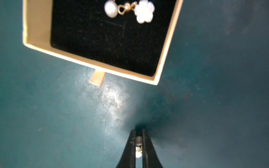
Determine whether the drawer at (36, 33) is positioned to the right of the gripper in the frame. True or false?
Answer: false
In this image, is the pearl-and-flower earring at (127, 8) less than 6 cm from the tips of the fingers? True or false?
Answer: false
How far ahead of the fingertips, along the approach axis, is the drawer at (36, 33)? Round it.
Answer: roughly 1 in
